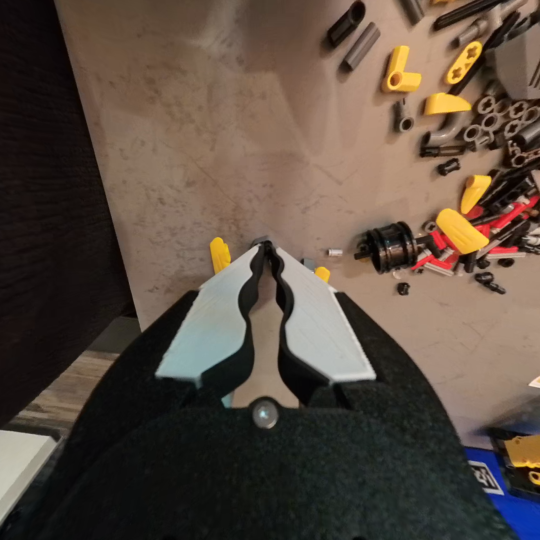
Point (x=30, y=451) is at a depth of 1.923 meters.
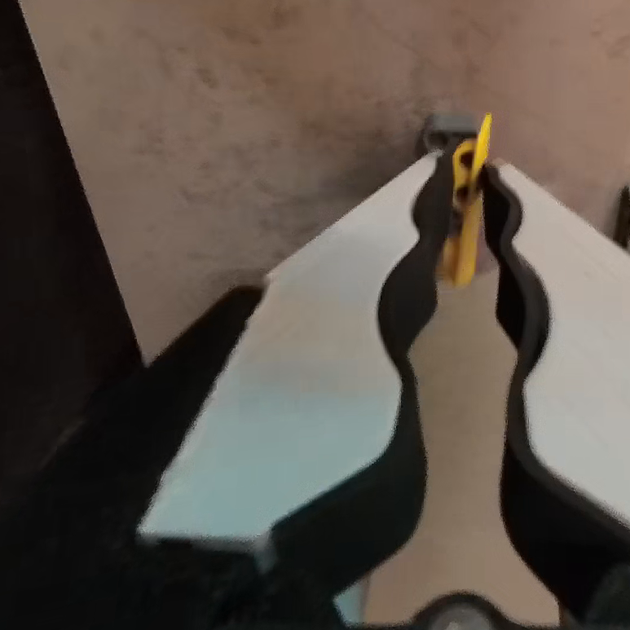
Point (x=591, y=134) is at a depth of 0.149 meters.
